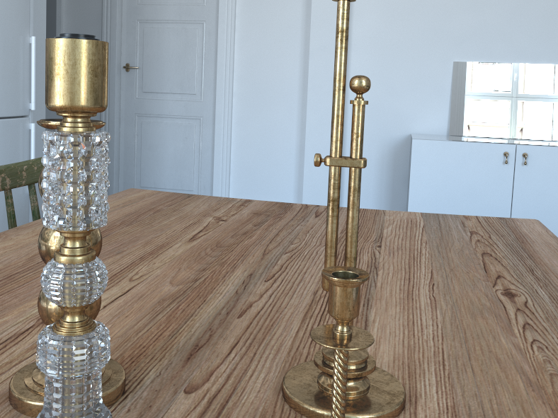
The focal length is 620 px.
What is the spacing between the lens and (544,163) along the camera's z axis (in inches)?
145

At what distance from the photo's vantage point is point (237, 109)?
4548 millimetres

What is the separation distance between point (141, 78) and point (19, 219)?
6.48 ft

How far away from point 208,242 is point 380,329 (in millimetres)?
456

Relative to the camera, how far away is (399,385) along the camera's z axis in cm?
60

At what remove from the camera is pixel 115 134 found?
474 cm

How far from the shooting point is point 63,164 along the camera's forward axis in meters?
0.38

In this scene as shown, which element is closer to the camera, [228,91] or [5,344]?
[5,344]

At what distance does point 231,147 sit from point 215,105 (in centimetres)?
34

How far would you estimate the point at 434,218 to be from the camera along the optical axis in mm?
1449

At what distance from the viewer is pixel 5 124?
2.85 metres

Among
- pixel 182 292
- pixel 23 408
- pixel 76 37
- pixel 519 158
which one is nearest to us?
pixel 76 37

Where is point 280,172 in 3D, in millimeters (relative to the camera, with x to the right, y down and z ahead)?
(8, -267, 4574)

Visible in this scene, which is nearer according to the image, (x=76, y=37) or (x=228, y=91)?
(x=76, y=37)

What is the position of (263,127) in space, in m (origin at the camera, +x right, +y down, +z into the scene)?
(-0.12, -0.60, 4.54)

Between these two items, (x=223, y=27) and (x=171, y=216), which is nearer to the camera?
(x=171, y=216)

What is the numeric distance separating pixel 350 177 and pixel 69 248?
26 cm

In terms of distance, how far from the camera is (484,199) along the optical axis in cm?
379

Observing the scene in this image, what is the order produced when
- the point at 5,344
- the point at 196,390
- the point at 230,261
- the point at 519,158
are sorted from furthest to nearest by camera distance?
the point at 519,158 > the point at 230,261 > the point at 5,344 > the point at 196,390

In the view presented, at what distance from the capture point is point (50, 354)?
40 centimetres

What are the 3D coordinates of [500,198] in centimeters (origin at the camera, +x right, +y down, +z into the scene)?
(133, -7, 377)

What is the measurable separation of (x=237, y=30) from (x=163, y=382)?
13.5 ft

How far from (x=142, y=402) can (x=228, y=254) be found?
505 millimetres
